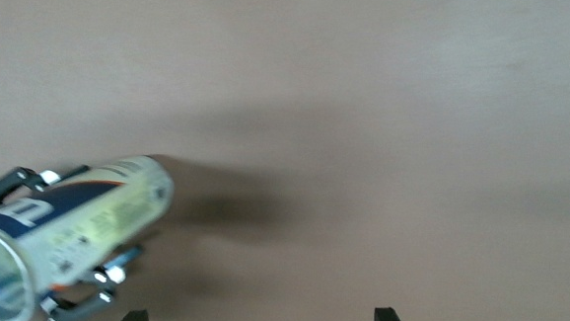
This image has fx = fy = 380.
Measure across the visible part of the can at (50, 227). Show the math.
Actual size ≈ 6.9 cm
Edges: (27, 198), (86, 273)
Size in the image = √((86 - 27)² + (273 - 198)²) = 95 px
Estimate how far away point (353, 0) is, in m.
0.351
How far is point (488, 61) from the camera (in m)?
0.342
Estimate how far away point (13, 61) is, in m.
0.427
